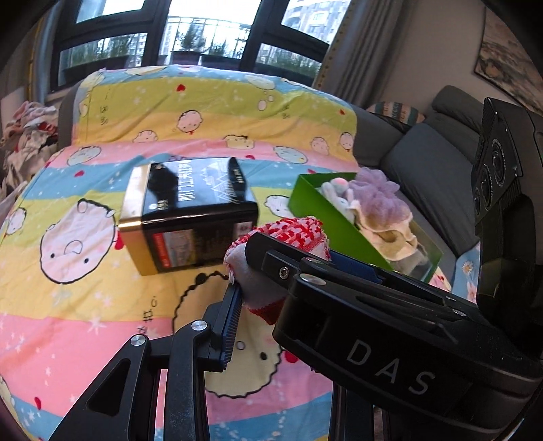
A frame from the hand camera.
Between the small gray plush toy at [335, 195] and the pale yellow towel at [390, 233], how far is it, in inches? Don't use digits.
Five inches
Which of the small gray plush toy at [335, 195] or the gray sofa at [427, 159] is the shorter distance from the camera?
The small gray plush toy
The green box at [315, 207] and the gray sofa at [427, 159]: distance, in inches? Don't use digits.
Twenty-eight inches
